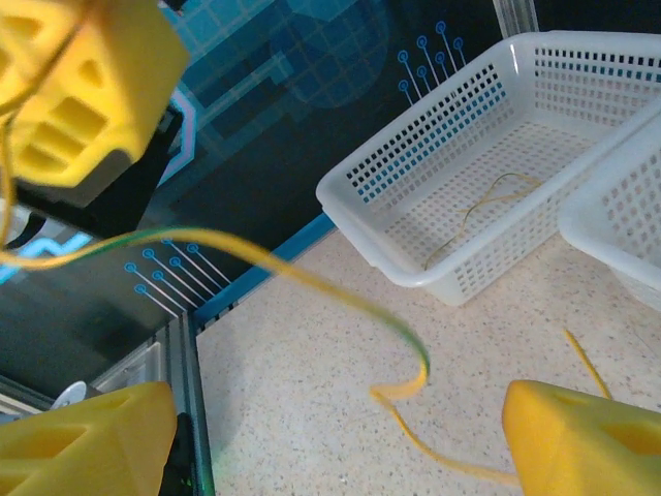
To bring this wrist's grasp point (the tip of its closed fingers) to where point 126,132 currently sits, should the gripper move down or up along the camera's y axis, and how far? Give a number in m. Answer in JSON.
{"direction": "up", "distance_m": 0.063}

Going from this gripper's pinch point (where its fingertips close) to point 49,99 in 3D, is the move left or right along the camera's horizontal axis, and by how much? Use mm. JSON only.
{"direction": "left", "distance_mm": 63}

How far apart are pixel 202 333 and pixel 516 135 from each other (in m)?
0.55

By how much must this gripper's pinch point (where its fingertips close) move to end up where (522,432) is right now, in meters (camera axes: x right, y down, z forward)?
(0.039, 0.004, -0.007)

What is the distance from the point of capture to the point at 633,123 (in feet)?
1.09

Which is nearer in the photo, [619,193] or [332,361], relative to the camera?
[619,193]

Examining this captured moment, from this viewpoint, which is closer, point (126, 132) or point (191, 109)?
point (126, 132)

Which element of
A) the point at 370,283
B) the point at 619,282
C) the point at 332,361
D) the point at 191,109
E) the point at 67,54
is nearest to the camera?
the point at 67,54

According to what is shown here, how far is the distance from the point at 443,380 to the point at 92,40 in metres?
0.38

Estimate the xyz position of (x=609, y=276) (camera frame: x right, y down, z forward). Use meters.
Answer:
(0.254, 0.022, 0.366)

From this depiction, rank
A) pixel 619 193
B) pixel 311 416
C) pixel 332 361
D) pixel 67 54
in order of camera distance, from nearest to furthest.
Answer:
pixel 67 54 → pixel 619 193 → pixel 311 416 → pixel 332 361

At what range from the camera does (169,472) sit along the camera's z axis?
1.421 feet

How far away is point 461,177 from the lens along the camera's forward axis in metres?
0.55

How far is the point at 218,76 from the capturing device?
54.7 centimetres

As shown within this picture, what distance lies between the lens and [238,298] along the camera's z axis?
667 millimetres

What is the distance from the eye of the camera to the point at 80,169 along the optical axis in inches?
4.15

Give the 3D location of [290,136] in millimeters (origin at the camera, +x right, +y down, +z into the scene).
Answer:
(-63, -177, 622)

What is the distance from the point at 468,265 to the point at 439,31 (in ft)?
1.44

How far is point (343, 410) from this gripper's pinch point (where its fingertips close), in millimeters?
350

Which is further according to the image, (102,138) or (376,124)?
(376,124)

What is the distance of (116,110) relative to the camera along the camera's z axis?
0.09 metres

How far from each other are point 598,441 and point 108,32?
11.2 centimetres

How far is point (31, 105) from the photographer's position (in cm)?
8.8

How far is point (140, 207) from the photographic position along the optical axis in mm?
153

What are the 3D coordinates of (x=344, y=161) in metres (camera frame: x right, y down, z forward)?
(0.017, -0.121, 0.540)

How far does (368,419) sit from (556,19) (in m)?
0.63

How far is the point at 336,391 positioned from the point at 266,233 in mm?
331
